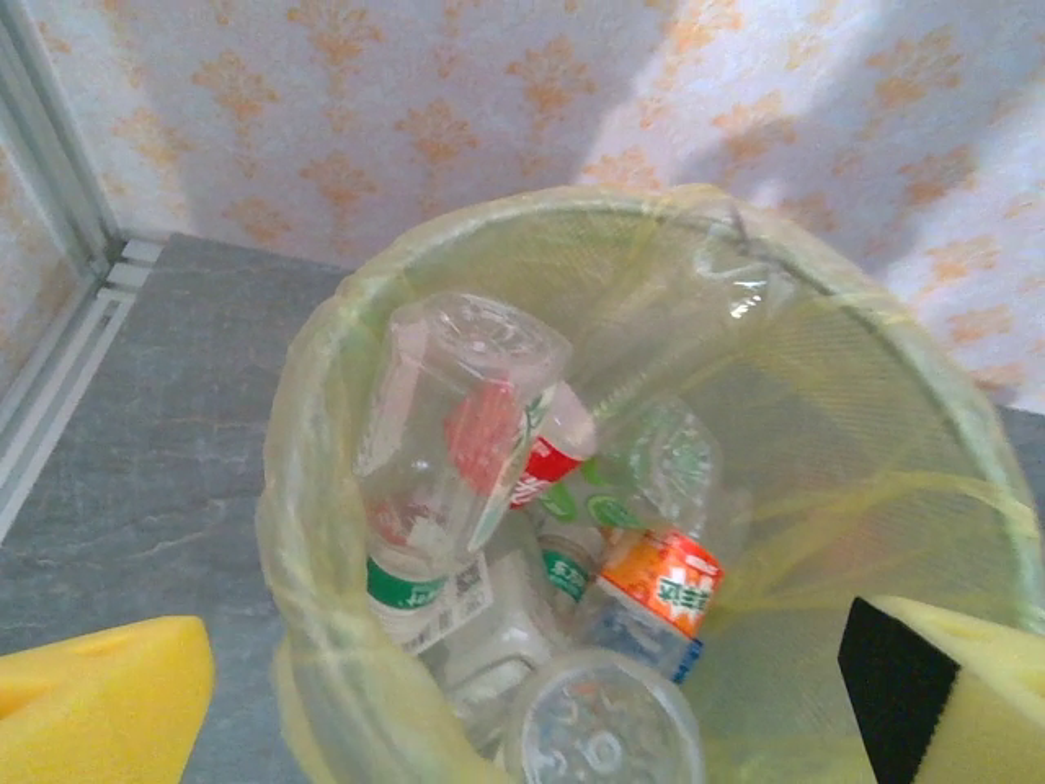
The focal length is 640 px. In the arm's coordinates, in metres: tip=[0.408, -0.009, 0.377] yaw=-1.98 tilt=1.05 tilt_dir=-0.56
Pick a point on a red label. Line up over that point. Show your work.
Red label: at (546, 469)
Spot straight below the gripper: (443, 708)
Offset right in the image ≈ 0.051 m
Offset up in the image ≈ 0.111 m
Image right, in the arm's axes = (cos(yaw), sin(yaw)) = (cos(-1.98), sin(-1.98)) = (-0.398, -0.917)
Image up, in the arm's axes = (-sin(yaw), cos(yaw)) = (0.917, -0.398)
Move = offset right × image right + offset up × image up = 0.051 × (-0.398, -0.917) + 0.111 × (0.917, -0.398) = (0.081, -0.091) m
Target = tip + move = (0.408, -0.009) + (0.081, -0.091) = (0.489, -0.100) m
Length of the move = √(0.081² + (-0.091)²) = 0.122 m
Lined up before moving (within 0.02 m)? 0.122 ≥ 0.02, so no
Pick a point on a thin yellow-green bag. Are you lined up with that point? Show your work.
Thin yellow-green bag: at (327, 392)
Spot straight below the gripper: (443, 708)
Offset right in the image ≈ -0.042 m
Offset up in the image ≈ 0.087 m
Image right, in the arm's axes = (cos(yaw), sin(yaw)) = (cos(-1.98), sin(-1.98)) = (-0.398, -0.917)
Image up, in the arm's axes = (-sin(yaw), cos(yaw)) = (0.917, -0.398)
Move = offset right × image right + offset up × image up = -0.042 × (-0.398, -0.917) + 0.087 × (0.917, -0.398) = (0.096, 0.004) m
Target = tip + move = (0.408, -0.009) + (0.096, 0.004) = (0.504, -0.005) m
Length of the move = √(0.096² + 0.004²) = 0.096 m
Lined up (within 0.02 m)? 0.096 ≥ 0.02, so no
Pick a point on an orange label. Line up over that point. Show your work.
Orange label: at (657, 580)
Spot straight below the gripper: (443, 708)
Offset right in the image ≈ 0.121 m
Offset up in the image ≈ 0.076 m
Image right, in the arm's axes = (cos(yaw), sin(yaw)) = (cos(-1.98), sin(-1.98)) = (-0.398, -0.917)
Image up, in the arm's axes = (-sin(yaw), cos(yaw)) = (0.917, -0.398)
Move = offset right × image right + offset up × image up = 0.121 × (-0.398, -0.917) + 0.076 × (0.917, -0.398) = (0.022, -0.141) m
Target = tip + move = (0.408, -0.009) + (0.022, -0.141) = (0.430, -0.150) m
Length of the move = √(0.022² + (-0.141)²) = 0.143 m
Lined up before moving (within 0.02 m)? 0.143 ≥ 0.02, so no
